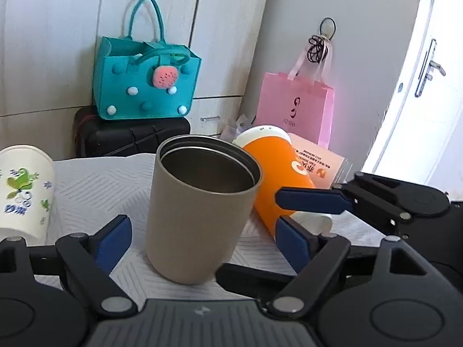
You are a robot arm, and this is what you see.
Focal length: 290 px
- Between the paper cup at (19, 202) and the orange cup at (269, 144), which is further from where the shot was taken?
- The orange cup is further away.
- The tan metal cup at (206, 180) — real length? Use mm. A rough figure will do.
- close to 118 mm
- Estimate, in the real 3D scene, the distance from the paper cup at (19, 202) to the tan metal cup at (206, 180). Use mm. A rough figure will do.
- Approximately 148 mm.
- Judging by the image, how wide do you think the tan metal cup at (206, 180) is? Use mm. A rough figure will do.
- The tan metal cup at (206, 180): about 68 mm.
